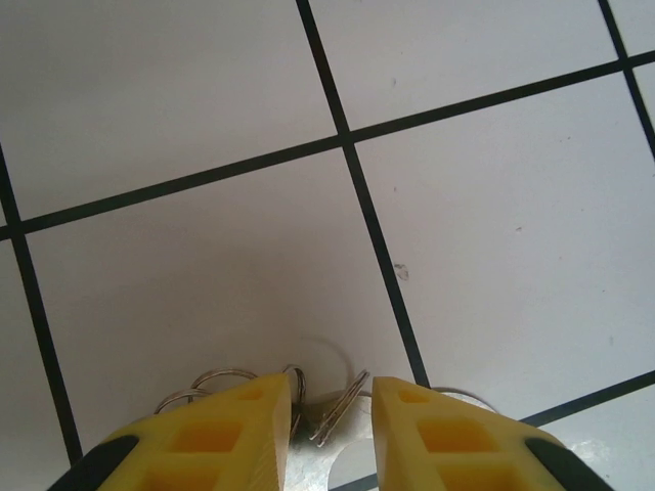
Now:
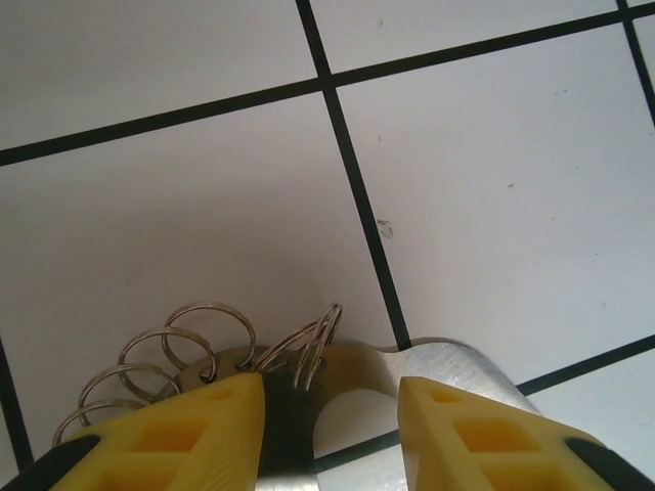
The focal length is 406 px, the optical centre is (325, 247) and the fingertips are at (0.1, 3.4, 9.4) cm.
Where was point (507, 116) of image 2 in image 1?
[514, 163]
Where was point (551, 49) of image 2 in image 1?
[555, 99]
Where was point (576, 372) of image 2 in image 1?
[587, 404]
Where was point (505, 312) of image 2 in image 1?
[515, 348]
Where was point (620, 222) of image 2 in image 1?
[624, 260]
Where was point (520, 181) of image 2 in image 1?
[528, 224]
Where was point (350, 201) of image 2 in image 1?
[369, 249]
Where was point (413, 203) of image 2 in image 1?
[428, 247]
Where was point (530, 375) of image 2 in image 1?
[541, 408]
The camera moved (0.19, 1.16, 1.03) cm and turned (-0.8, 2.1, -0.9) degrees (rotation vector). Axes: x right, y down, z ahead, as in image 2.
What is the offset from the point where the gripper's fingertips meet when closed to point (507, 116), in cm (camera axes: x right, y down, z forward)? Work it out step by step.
Same point in image 1: (514, 163)
Lens distortion: small
With the camera's turn undone = (514, 163) rotated by (0.8, -2.1, 0.9) degrees = (498, 161)
Shift in y = 161 - 116 = 45 px
Pixels from centre = 161 - 247 = -86 px
Depth = (focal length * move down - pixels from centre * move ahead) / shift = (406 * 1.16 - (-86) * 1.03) / 45 = (470.96 - (-88.58)) / 45 = 559.54 / 45 = 12.4 cm
Right of the camera = (x - centre x) * depth / focal length = (507 - 325) * 12.4 / 406 = 5.6 cm
Down from the camera = (y - centre y) * depth / focal length = (116 - 247) * 12.4 / 406 = -4.0 cm
Offset = (right, down, depth) - fingertips = (5.6, -4.0, 12.4) - (0.1, 3.4, 9.4) = (5.5, -7.4, 3.0) cm
Between the fingers? no
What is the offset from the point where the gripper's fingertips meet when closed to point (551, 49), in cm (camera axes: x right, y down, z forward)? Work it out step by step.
Same point in image 1: (555, 99)
Lens distortion: small
With the camera's turn undone = (555, 99) rotated by (0.8, -2.1, 0.9) degrees = (539, 99)
Shift in y = 99 - 49 = 50 px
Pixels from centre = 99 - 247 = -148 px
Depth = (focal length * move down - pixels from centre * move ahead) / shift = (406 * 1.16 - (-148) * 1.03) / 50 = (470.96 - (-152.44)) / 50 = 623.4 / 50 = 12.5 cm
Right of the camera = (x - centre x) * depth / focal length = (551 - 325) * 12.5 / 406 = 7.0 cm
Down from the camera = (y - centre y) * depth / focal length = (49 - 247) * 12.5 / 406 = -6.1 cm
Offset = (right, down, depth) - fingertips = (7.0, -6.1, 12.5) - (0.1, 3.4, 9.4) = (6.9, -9.5, 3.1) cm
Between the fingers? no
